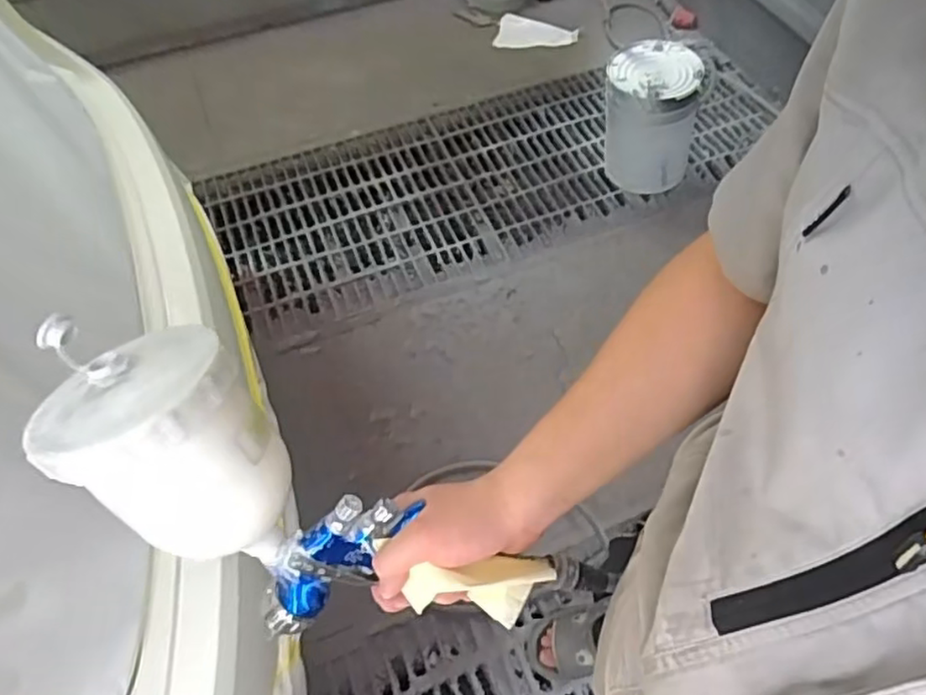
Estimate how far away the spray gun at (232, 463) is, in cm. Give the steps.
Opposite edges: (42, 323), (513, 626)
Real span ≈ 35.9 cm
Span in pixels = √((513 − 42)² + (626 − 323)²) = 560 px
Focal length ≈ 660 px
Depth = focal length × real span / span in pixels = 660 × 35.9 / 560 = 42.3 cm
